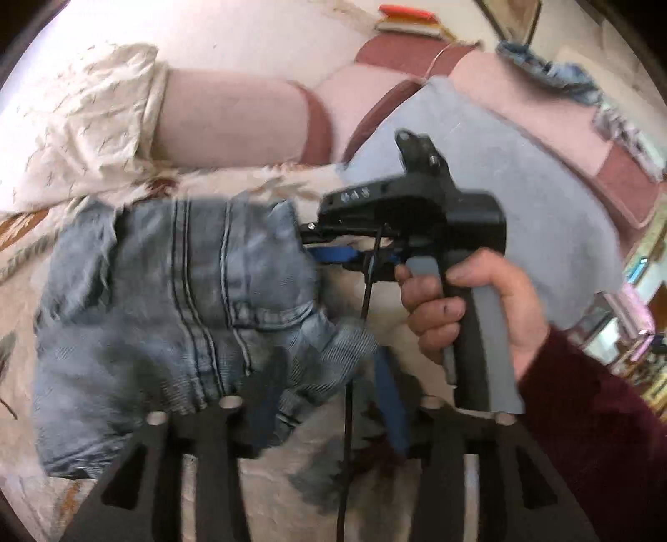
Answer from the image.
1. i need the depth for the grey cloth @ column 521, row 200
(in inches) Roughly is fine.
14 inches, roughly.
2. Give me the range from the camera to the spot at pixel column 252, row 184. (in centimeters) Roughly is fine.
Around 41 centimeters.
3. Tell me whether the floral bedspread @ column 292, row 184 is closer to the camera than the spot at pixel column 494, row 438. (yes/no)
No.
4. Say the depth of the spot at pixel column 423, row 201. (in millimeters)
I'd say 134 millimeters.
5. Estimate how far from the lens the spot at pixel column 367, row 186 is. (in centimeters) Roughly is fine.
Its depth is about 15 centimeters.
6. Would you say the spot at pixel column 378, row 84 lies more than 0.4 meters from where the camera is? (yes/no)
Yes.
